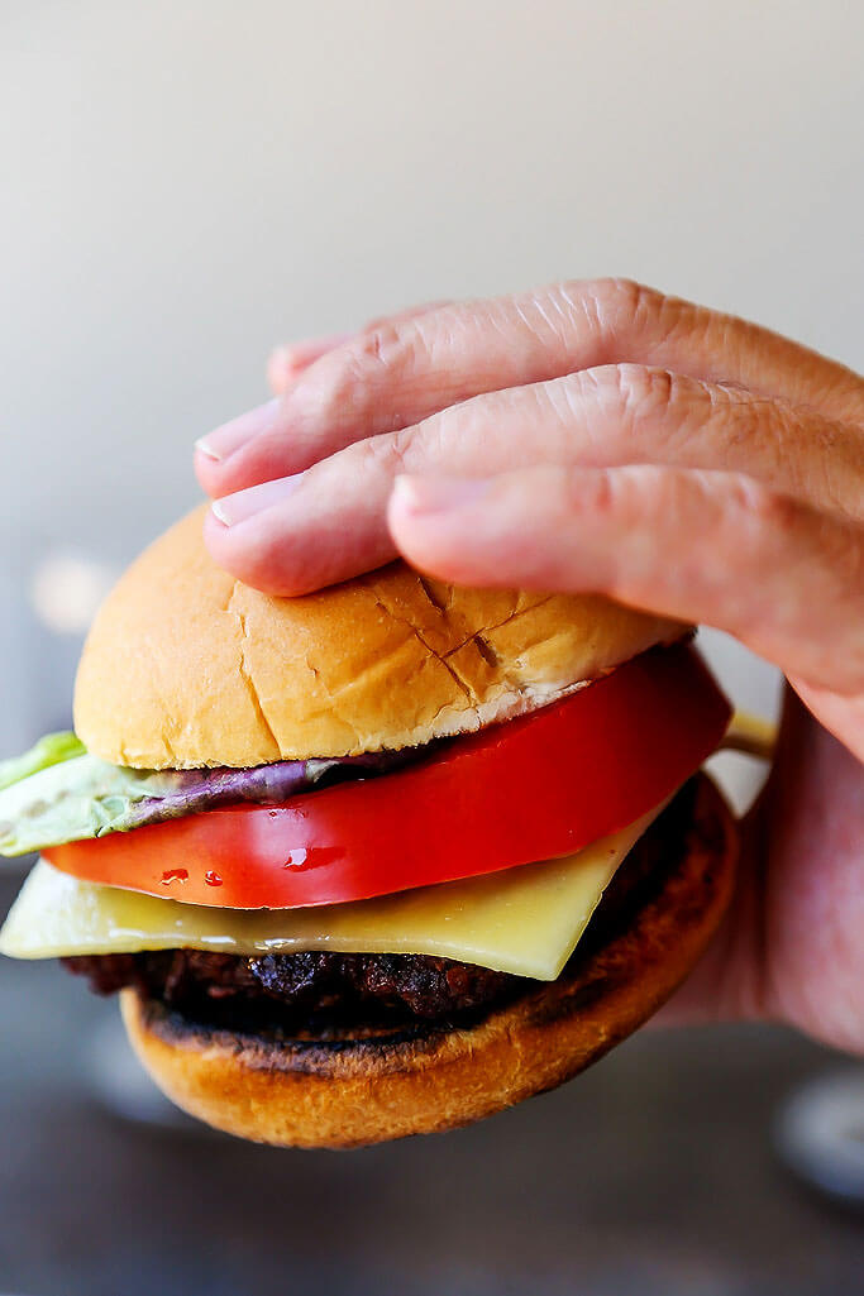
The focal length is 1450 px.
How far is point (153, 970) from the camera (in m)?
0.215
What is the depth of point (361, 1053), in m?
0.191
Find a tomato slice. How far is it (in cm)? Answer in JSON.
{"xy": [439, 806], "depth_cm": 18.2}
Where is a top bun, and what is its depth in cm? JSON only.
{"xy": [324, 660], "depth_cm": 18.2}
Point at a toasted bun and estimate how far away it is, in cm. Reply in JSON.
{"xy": [454, 1060], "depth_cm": 18.8}
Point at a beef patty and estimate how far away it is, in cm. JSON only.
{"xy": [363, 975], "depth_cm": 19.4}
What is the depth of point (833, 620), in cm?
15.2
